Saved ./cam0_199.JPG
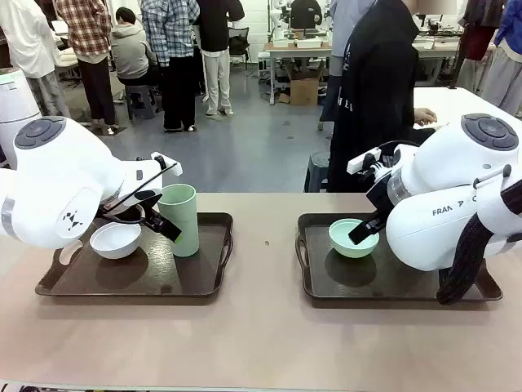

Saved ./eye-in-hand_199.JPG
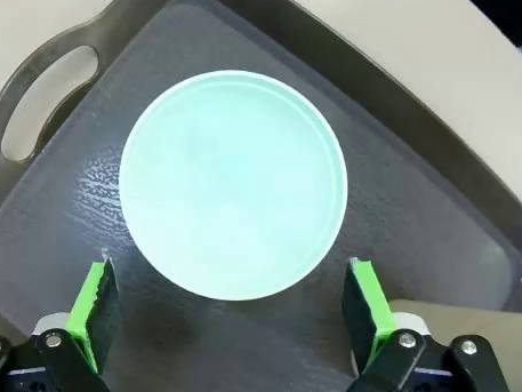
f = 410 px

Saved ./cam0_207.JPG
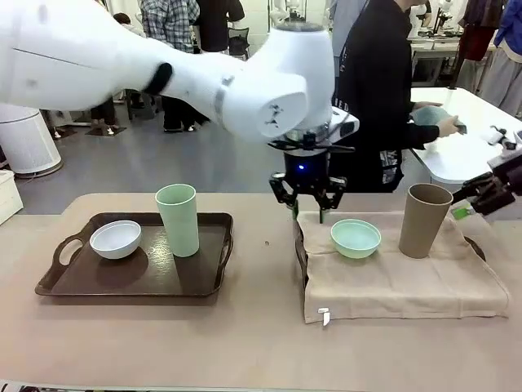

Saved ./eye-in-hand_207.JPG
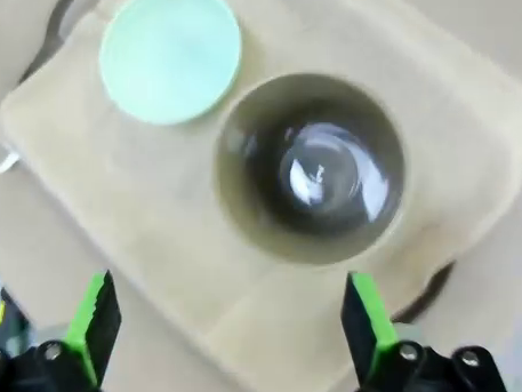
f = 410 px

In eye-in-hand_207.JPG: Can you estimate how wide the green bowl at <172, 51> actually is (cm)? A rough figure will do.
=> 11 centimeters.
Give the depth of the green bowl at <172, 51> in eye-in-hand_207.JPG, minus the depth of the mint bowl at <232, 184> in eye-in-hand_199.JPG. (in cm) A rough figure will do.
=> 10 centimeters.
